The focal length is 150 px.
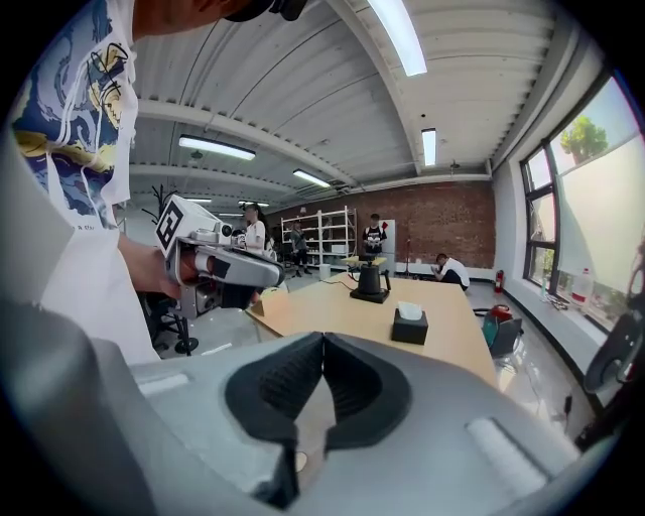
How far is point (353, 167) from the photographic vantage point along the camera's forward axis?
3522mm

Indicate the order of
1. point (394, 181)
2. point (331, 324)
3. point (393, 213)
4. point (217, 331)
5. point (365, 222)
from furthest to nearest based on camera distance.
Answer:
point (365, 222), point (393, 213), point (394, 181), point (217, 331), point (331, 324)

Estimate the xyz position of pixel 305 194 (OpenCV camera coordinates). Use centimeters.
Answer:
(-60.4, -218.8, 505.0)

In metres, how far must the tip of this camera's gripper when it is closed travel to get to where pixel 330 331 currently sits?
0.49

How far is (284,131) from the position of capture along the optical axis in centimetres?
203.2

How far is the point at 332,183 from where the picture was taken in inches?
173.04

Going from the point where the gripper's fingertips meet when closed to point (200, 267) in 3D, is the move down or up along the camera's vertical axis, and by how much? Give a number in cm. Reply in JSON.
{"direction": "up", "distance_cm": 4.1}

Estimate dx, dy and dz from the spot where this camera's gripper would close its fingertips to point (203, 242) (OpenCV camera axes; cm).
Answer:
(-13.4, -7.0, 4.4)

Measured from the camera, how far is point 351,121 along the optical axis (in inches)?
72.54

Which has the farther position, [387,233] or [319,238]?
[319,238]

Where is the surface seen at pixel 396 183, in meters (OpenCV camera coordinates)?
(1.950, -1.943, 3.598)

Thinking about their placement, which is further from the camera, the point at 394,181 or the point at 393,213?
the point at 393,213

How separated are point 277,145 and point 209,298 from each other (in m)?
2.90

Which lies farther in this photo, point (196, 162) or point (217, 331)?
point (196, 162)

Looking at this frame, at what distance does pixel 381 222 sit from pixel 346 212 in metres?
1.03

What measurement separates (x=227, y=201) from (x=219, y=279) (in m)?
6.60

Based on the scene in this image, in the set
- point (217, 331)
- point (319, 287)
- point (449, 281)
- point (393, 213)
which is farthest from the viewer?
point (393, 213)

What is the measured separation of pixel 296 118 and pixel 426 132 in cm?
183.2

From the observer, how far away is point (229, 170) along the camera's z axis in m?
3.12

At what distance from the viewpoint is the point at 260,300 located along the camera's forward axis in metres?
0.65

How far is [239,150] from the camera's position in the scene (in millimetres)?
1861

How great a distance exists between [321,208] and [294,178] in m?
1.55

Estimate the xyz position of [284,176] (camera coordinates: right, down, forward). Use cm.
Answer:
(-108.9, -226.5, 395.0)

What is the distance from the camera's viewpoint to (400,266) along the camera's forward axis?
4042 mm

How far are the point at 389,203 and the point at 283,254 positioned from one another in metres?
3.81

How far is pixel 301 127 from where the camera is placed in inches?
77.47

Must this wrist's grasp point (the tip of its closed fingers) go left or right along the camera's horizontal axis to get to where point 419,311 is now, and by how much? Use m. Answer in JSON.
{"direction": "right", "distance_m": 0.349}
